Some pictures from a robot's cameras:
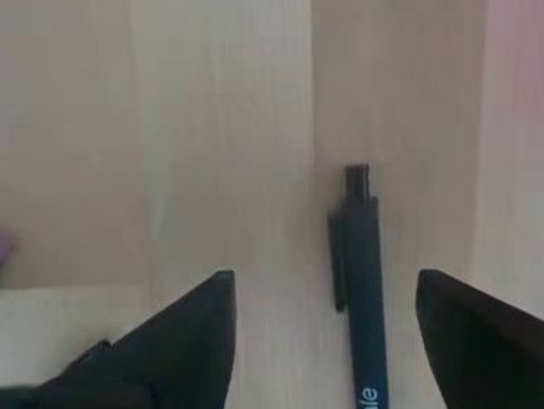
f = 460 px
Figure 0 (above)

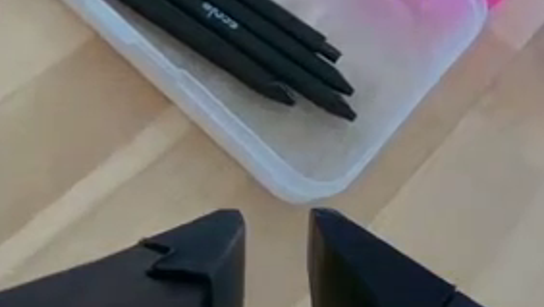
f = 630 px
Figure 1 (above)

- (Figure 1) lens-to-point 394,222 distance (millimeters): 273
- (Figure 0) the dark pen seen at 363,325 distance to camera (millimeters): 135
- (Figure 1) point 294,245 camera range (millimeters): 253
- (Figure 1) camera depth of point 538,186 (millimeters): 304
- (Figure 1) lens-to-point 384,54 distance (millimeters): 304
